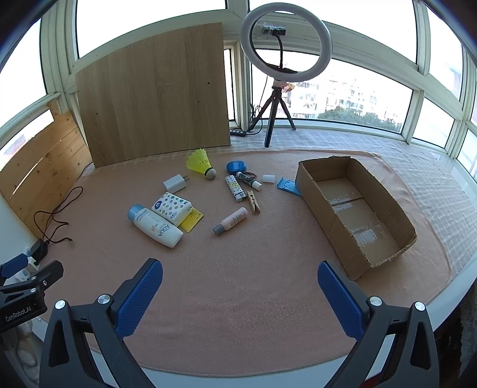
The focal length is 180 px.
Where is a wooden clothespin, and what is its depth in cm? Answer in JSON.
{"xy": [252, 200], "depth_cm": 37.7}
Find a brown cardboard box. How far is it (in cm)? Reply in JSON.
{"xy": [368, 229], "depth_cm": 31.3}
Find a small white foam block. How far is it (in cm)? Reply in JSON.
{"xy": [267, 178], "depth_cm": 42.7}
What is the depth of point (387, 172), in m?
0.45
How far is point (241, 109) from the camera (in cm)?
57.7
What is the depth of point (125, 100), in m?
0.44
